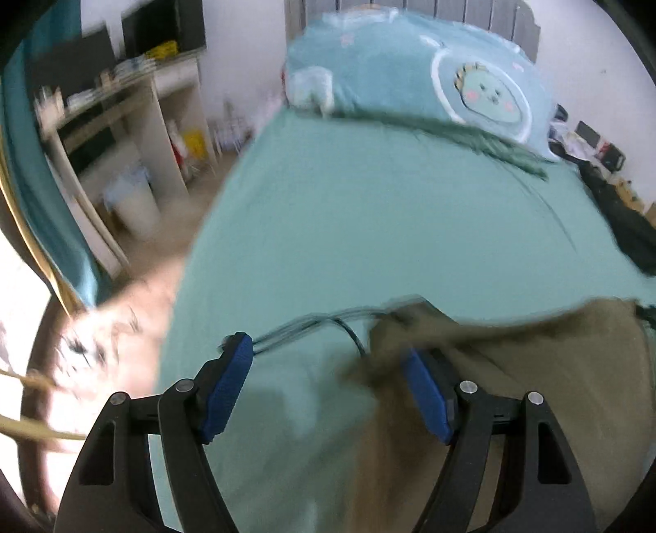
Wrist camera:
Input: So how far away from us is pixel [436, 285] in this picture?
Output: 26.1 centimetres
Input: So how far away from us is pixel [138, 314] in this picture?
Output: 70.2 centimetres
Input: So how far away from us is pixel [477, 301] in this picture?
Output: 24.8 centimetres
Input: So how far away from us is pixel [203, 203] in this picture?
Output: 104.5 centimetres
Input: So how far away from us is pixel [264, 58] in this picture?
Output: 96.4 centimetres
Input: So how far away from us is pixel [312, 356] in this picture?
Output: 21.4 centimetres
